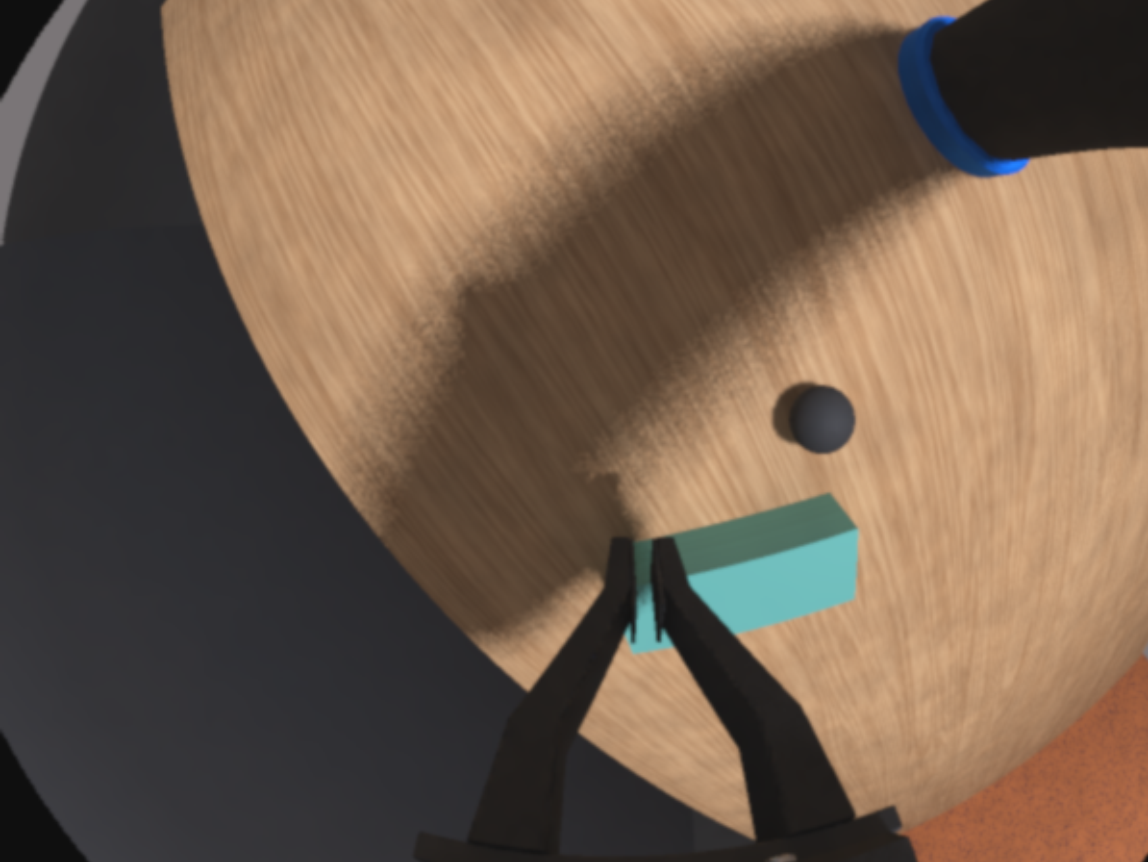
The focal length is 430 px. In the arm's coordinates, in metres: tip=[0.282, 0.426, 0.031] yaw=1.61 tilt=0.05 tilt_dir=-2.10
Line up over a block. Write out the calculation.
Block: at (760, 566)
Going straight down, the gripper lands at: (639, 468)
Gap right in the picture ≈ 0.055 m
Gap up in the picture ≈ -0.032 m
Picture right, in the arm's axes = (cos(yaw), sin(yaw)) = (cos(1.61), sin(1.61)) = (-0.039, 0.999)
Picture up, in the arm's axes = (-sin(yaw), cos(yaw)) = (-0.999, -0.039)
Move = gap right · picture right + gap up · picture up = 0.055 · (-0.039, 0.999) + (-0.032) · (-0.999, -0.039) = (0.030, 0.056) m
New position = tip + move = (0.282, 0.426) + (0.030, 0.056) = (0.312, 0.482) m
Distance to move = √(0.030² + 0.056²) = 0.064 m
Lined up already (within 0.02 m)? 0.064 ≥ 0.02, so no
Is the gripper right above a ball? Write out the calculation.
Ball: at (822, 420)
Going straight down, the gripper lands at: (639, 468)
Gap right in the picture ≈ 0.072 m
Gap up in the picture ≈ 0.035 m
Picture right, in the arm's axes = (cos(yaw), sin(yaw)) = (cos(1.61), sin(1.61)) = (-0.039, 0.999)
Picture up, in the arm's axes = (-sin(yaw), cos(yaw)) = (-0.999, -0.039)
Move = gap right · picture right + gap up · picture up = 0.072 · (-0.039, 0.999) + 0.035 · (-0.999, -0.039) = (-0.038, 0.071) m
New position = tip + move = (0.282, 0.426) + (-0.038, 0.071) = (0.244, 0.497) m
Distance to move = √((-0.038)² + 0.071²) = 0.081 m
Lined up (within 0.02 m)? 0.081 ≥ 0.02, so no
